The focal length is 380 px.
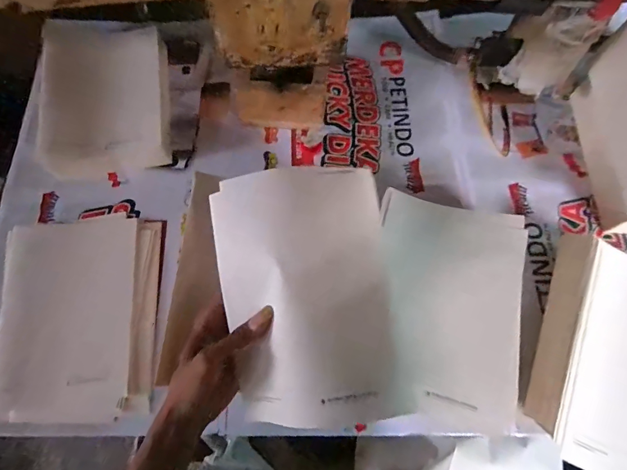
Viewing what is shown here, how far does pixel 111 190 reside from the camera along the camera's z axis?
0.54 metres

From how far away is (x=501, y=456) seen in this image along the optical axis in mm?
546

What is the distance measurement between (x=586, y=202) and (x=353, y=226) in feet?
1.22

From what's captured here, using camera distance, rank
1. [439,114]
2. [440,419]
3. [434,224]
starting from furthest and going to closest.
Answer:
1. [439,114]
2. [434,224]
3. [440,419]

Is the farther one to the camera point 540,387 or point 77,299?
point 77,299

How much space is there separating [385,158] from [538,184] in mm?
209

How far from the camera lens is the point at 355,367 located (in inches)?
12.82

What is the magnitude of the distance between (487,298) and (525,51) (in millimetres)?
331

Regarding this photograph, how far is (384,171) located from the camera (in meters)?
0.55

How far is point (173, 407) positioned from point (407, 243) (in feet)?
0.95

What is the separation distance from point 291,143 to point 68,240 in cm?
33.1

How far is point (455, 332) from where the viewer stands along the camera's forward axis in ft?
1.35

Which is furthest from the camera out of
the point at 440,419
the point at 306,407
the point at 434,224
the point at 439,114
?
the point at 439,114

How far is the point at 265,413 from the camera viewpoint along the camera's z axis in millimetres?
327

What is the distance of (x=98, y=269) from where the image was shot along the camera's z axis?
48.8cm

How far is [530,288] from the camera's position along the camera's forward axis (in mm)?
494

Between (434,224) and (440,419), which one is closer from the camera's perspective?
(440,419)

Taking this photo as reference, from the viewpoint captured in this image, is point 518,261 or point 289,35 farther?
point 518,261

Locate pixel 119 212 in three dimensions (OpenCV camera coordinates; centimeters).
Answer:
(-26.6, -3.1, 51.3)

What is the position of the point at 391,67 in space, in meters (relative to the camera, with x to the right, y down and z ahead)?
(0.120, -0.262, 0.609)

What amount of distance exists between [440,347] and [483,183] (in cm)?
25.2

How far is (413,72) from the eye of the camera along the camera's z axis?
605mm

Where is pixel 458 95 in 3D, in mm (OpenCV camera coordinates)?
(217, -209, 590)
